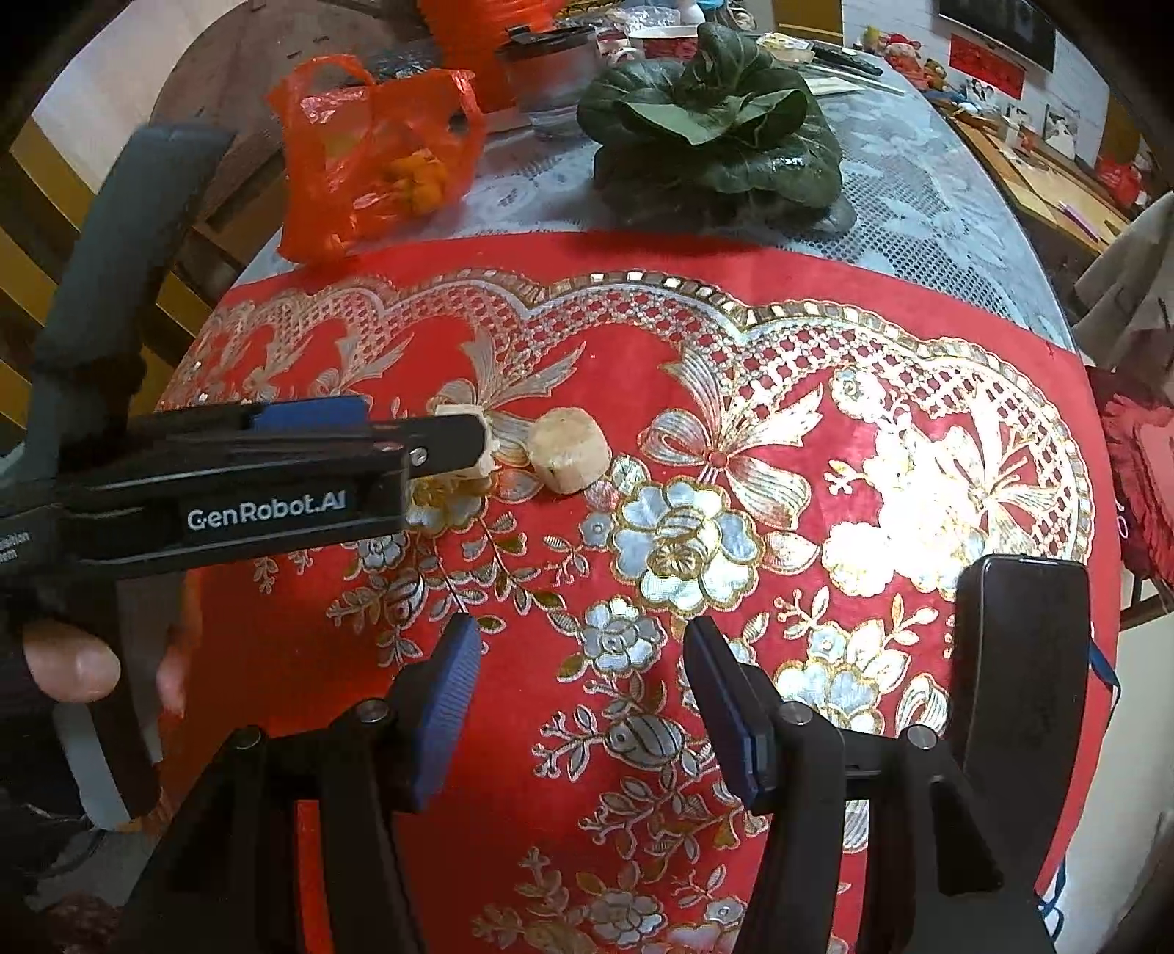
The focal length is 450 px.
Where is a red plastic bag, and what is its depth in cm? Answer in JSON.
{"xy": [348, 190], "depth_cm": 21.7}
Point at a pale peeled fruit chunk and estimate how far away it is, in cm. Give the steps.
Location: (569, 448)
Edges: (544, 414), (590, 484)
Apparent size = √((590 − 544)² + (484 − 414)²) = 84 px
Actual size ≈ 3.2 cm
Distance from the camera = focal length × actual size ÷ apparent size = 450 × 3.2 ÷ 84 = 17.1 cm
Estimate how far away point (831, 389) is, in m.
0.163
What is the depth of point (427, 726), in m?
0.075
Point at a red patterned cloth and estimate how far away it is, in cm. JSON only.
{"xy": [817, 455], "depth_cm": 15.5}
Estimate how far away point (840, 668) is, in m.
0.126
